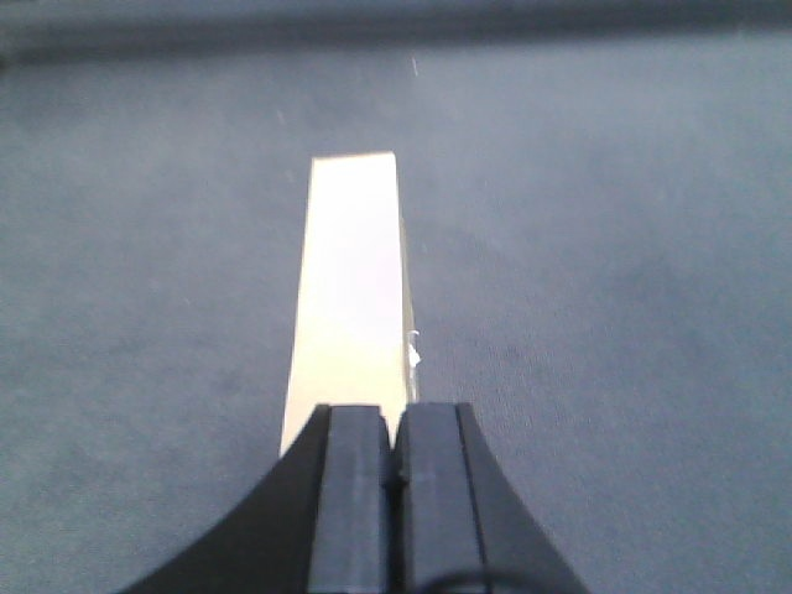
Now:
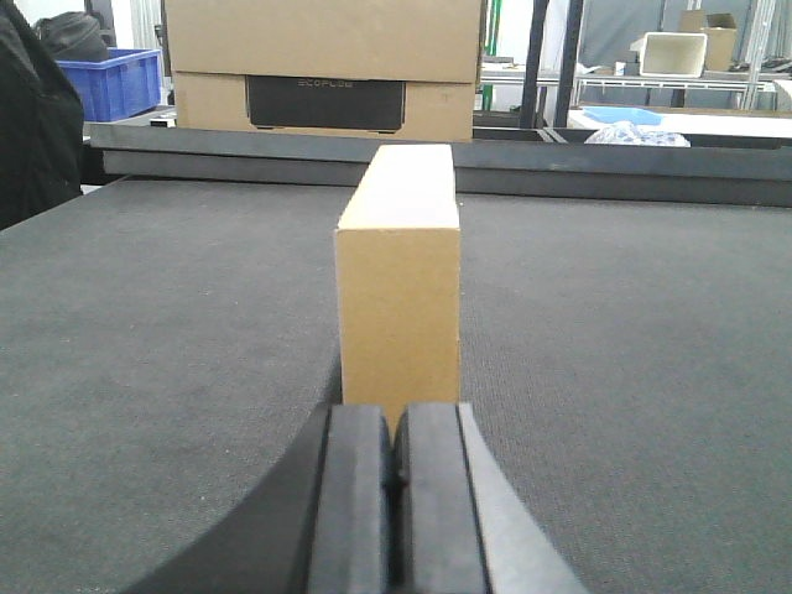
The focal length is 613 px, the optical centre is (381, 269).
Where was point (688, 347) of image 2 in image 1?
[652, 309]
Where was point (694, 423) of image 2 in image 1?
[651, 434]
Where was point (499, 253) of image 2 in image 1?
[460, 165]
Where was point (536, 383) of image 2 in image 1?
[502, 392]
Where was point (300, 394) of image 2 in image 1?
[272, 445]
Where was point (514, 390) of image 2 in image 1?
[480, 407]
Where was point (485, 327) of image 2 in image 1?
[450, 305]
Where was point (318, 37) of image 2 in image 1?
out of view
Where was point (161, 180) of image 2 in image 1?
[64, 63]
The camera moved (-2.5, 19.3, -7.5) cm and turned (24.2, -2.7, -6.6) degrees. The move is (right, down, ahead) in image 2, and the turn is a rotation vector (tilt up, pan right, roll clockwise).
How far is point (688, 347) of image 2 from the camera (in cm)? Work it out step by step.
Match in image 1: (652, 309)
Lens distortion: small
Corrected for the turn = (652, 309) rotated by (-24.2, 2.7, 6.6) degrees = (706, 639)
Shift in y = 639 - 347 = 292 px
Pixels from centre = 639 - 269 = 370 px
Depth = (focal length * move down - pixels from centre * move ahead) / shift = (613 * 19.3 - 370 * (-7.5)) / 292 = (11830.9 - (-2775)) / 292 = 14605.9 / 292 = 50.0 cm
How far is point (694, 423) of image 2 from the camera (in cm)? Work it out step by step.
Match in image 1: (651, 434)
Lens distortion: small
Corrected for the turn = (651, 434) rotated by (-24.2, 2.7, 6.6) degrees = (720, 826)
Shift in y = 826 - 423 = 403 px
Pixels from centre = 826 - 269 = 557 px
Depth = (focal length * move down - pixels from centre * move ahead) / shift = (613 * 19.3 - 557 * (-7.5)) / 403 = (11830.9 - (-4177.5)) / 403 = 16008.4 / 403 = 39.7 cm
